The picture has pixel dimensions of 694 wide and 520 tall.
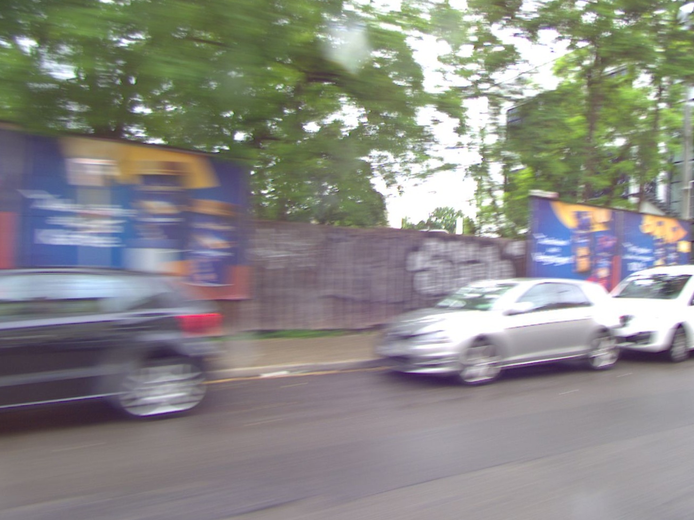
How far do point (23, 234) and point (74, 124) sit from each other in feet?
6.38

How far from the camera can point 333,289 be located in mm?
10980

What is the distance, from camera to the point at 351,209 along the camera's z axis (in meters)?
9.72

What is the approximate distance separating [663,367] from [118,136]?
9.80 metres

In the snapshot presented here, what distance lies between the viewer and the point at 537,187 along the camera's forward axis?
13.7m

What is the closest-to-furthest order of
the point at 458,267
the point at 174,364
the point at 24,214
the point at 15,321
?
the point at 15,321 < the point at 174,364 < the point at 24,214 < the point at 458,267

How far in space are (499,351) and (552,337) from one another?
1102 mm

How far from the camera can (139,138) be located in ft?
35.7

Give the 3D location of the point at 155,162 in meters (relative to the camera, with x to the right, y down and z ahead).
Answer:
(-3.27, -1.60, 9.43)

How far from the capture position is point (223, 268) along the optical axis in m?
9.94

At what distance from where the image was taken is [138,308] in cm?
529

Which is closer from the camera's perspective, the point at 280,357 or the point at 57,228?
the point at 280,357

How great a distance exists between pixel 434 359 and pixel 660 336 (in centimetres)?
491

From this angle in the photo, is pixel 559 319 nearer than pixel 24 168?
Yes

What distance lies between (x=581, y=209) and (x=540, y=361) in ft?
24.6

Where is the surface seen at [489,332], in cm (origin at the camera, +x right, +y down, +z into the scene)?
(194, 95, 700)

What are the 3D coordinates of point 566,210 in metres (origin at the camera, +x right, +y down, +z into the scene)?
(6.09, -1.32, 14.17)

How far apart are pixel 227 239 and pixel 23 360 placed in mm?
5437

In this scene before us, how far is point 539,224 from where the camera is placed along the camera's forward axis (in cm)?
1374

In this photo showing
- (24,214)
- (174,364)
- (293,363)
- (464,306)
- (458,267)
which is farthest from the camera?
(458,267)

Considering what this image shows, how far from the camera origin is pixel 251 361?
25.2 feet

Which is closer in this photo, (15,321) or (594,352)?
(15,321)

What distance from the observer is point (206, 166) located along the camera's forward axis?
32.2 ft
